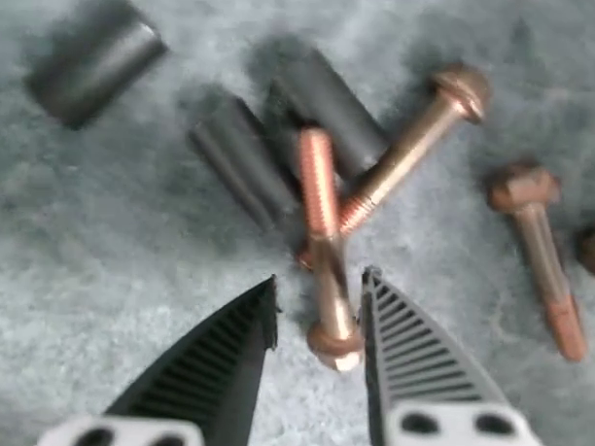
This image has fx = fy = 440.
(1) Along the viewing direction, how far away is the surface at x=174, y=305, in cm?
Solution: 14.3
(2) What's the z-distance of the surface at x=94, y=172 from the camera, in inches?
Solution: 5.3
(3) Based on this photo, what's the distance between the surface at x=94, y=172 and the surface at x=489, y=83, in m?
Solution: 0.123
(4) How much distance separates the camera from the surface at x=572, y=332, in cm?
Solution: 14.5
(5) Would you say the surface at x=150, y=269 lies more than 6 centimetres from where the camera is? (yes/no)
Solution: yes
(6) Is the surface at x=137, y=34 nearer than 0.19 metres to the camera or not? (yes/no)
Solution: yes
